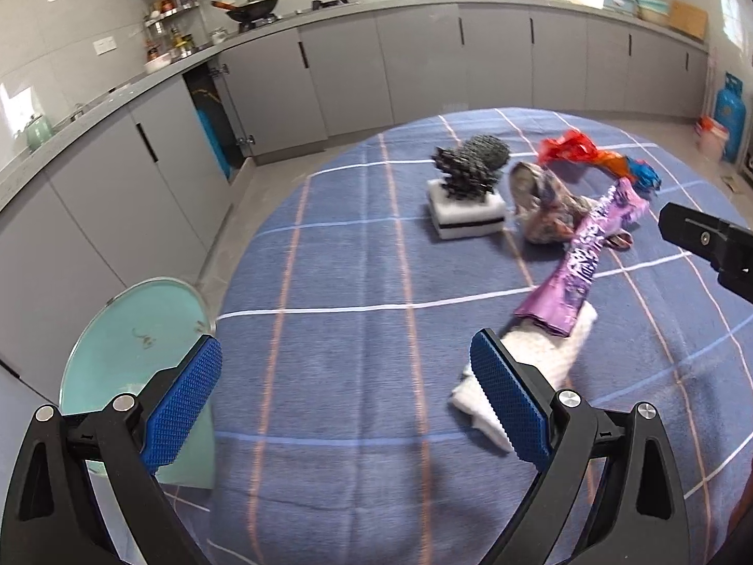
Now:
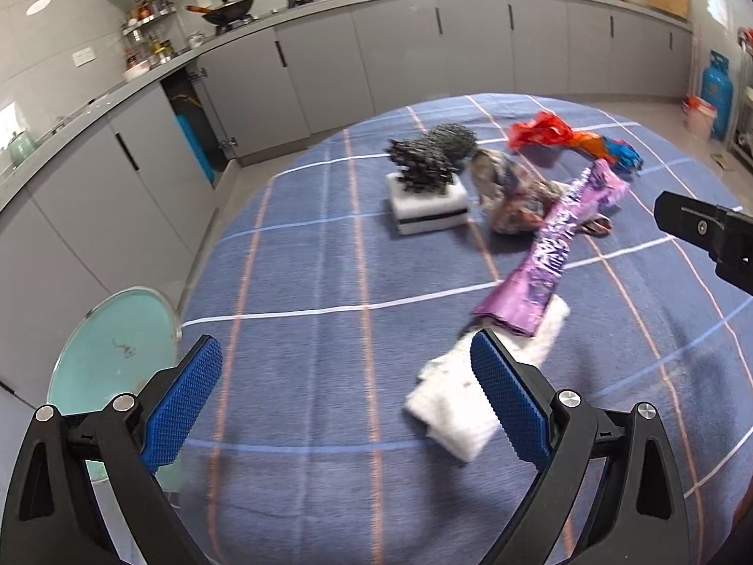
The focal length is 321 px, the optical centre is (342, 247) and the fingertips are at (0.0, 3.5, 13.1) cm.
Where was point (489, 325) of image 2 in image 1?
[529, 326]
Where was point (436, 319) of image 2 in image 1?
[477, 319]
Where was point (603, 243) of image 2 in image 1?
[624, 256]
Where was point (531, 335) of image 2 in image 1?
[567, 336]
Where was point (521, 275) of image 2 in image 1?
[558, 281]
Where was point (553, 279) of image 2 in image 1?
[585, 286]
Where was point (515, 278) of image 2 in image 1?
[552, 284]
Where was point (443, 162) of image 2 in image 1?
[485, 172]
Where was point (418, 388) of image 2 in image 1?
[463, 383]
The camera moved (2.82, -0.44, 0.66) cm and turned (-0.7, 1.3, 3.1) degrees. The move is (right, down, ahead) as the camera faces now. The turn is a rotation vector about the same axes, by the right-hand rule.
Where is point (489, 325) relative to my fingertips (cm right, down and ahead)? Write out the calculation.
Match in image 1: (529, 326)
Lens distortion: too large to triangulate
Depth by eye ≈ 15.4 cm
Right of the camera ≈ 7.8 cm
Down from the camera ≈ 4.2 cm
Offset = (right, down, depth) - fingertips = (7.8, 4.2, 15.4) - (0.0, 3.5, 13.1) = (7.8, 0.7, 2.3) cm
Between the fingers? no
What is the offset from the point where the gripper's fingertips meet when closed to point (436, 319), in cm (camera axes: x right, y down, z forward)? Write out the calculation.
Match in image 1: (477, 319)
Lens distortion: too large to triangulate
Depth by eye ≈ 19.0 cm
Right of the camera ≈ 5.8 cm
Down from the camera ≈ 4.5 cm
Offset = (right, down, depth) - fingertips = (5.8, 4.5, 19.0) - (0.0, 3.5, 13.1) = (5.8, 1.0, 5.9) cm
Between the fingers? no
